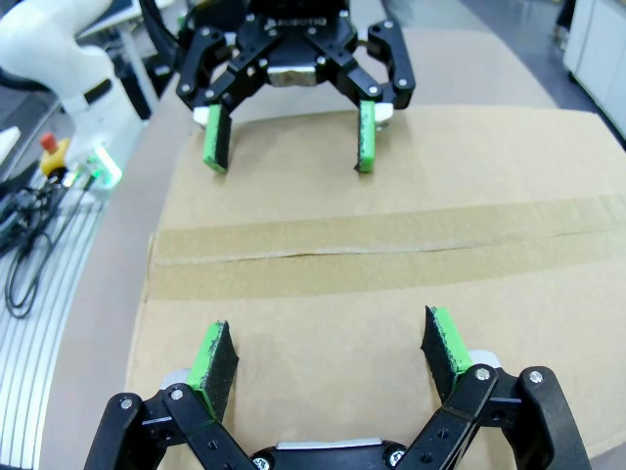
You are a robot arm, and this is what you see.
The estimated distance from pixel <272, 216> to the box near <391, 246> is 6.9 cm.
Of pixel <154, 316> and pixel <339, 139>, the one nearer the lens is pixel <154, 316>.
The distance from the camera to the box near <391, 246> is 18.3 cm.
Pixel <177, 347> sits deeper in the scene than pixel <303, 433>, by 2.8 cm.
